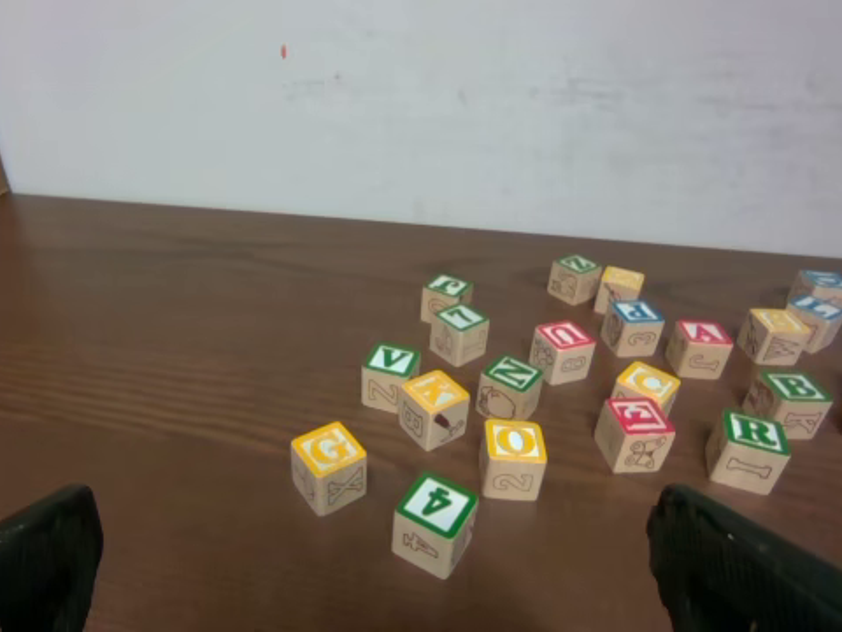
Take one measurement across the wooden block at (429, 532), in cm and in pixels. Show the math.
Actual size ≈ 4.1 cm
Edges: (414, 563), (454, 483)
Size in the image = √((454 − 414)² + (563 − 483)²) = 89 px
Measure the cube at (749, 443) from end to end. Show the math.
Actual size ≈ 3.9 cm
Edges: (738, 486), (757, 418)
Size in the image = √((757 − 738)² + (486 − 418)²) = 71 px
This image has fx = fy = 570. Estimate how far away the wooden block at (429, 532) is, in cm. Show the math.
Distance = focal length × actual size ÷ size in the image = 570 × 4.1 ÷ 89 = 26.3 cm
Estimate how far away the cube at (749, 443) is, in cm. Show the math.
Distance = focal length × actual size ÷ size in the image = 570 × 3.9 ÷ 71 = 31.3 cm
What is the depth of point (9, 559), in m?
0.073
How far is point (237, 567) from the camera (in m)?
0.267
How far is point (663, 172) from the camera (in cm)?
55.5
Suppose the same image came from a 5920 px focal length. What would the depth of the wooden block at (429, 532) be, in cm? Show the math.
Distance = focal length × actual size ÷ size in the image = 5920 × 4.1 ÷ 89 = 272.7 cm
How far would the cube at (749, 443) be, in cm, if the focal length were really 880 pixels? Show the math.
Distance = focal length × actual size ÷ size in the image = 880 × 3.9 ÷ 71 = 48.3 cm
